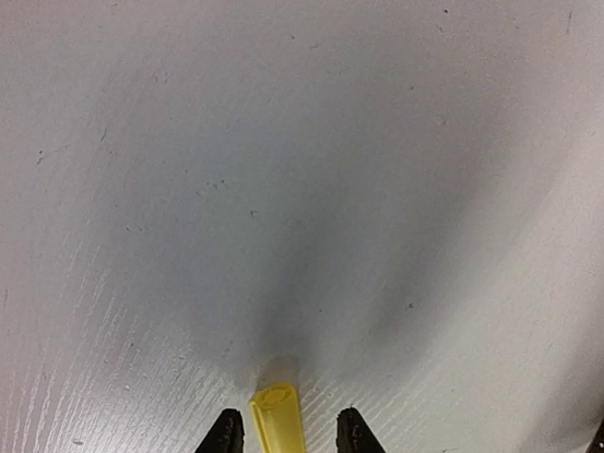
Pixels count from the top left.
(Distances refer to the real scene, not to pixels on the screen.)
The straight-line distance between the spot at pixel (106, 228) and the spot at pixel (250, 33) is 6.2cm.
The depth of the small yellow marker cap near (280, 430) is 10.1cm.
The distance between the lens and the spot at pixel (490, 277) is 10.3cm.
